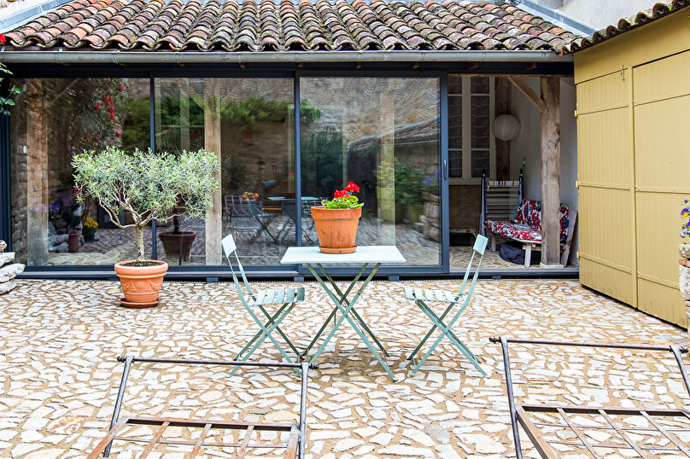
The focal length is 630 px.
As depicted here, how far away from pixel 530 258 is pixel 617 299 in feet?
5.84

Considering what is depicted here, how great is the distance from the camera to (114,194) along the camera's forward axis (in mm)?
5732

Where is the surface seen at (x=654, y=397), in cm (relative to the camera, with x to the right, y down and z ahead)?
(172, 92, 387)

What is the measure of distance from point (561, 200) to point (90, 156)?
5.58 meters

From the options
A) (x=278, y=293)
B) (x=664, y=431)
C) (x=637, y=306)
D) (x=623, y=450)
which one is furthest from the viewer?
(x=637, y=306)

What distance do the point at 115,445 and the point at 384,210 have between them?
4631 mm

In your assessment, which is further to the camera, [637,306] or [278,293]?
[637,306]

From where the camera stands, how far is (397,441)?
326 cm

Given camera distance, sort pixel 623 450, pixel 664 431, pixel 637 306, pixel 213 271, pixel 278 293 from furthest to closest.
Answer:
pixel 213 271, pixel 637 306, pixel 278 293, pixel 623 450, pixel 664 431

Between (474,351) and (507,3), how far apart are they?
5.89 meters

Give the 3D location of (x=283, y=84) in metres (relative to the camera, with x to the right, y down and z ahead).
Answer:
(-0.69, -1.62, 6.85)

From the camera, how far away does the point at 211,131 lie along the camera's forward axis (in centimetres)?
688

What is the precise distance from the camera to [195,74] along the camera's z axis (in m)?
6.70

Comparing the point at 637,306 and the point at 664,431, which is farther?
the point at 637,306

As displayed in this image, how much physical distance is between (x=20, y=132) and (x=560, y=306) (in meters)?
5.83

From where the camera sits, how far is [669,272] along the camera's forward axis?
5.32 m

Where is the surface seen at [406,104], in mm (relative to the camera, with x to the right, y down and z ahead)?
(660, -1412, 7028)

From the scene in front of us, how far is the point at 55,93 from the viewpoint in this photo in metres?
6.60

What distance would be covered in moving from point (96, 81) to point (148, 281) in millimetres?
2442

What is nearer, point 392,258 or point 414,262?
point 392,258

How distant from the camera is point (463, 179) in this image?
9435 mm

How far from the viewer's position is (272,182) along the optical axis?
703 cm

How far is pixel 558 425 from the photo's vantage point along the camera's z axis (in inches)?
137
